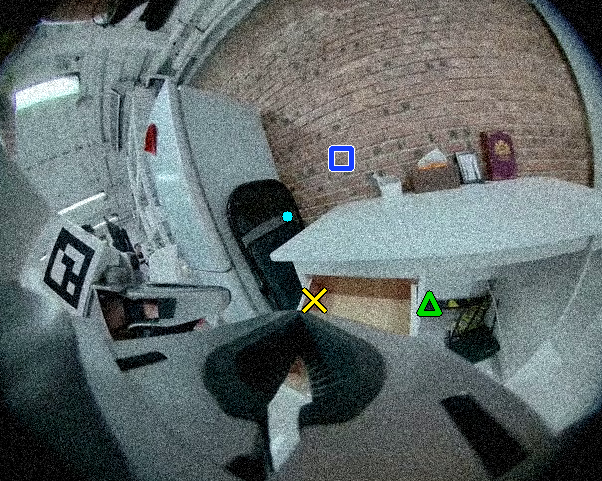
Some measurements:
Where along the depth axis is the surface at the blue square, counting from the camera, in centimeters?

73.1 centimetres

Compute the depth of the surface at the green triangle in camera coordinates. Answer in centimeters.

79.1 centimetres

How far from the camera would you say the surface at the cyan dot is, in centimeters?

85.6 centimetres

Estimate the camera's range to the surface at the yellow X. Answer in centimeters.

45.3 centimetres

